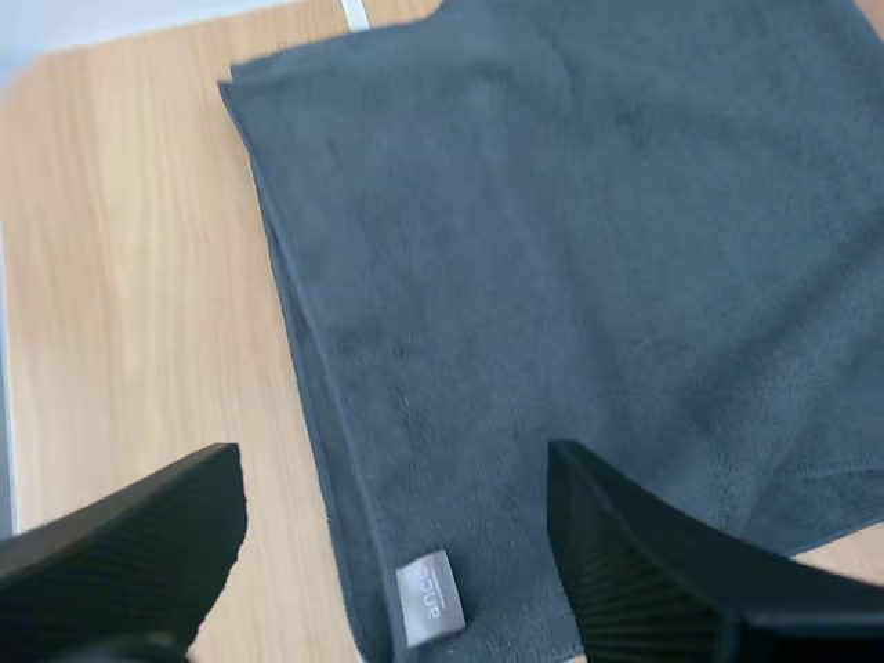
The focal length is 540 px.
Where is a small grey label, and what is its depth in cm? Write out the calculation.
Position in the image: (426, 598)
Endpoints: (416, 558), (437, 638)
Apparent size = √((437 − 416)² + (638 − 558)²) = 83 px
True size ≈ 3.7 cm
Depth = focal length × true size ÷ apparent size = 540 × 3.7 ÷ 83 = 24.1 cm
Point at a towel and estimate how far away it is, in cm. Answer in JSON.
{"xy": [580, 276], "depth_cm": 29.7}
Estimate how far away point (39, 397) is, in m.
0.289
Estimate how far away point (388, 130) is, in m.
0.324
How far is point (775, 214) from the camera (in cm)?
30.4
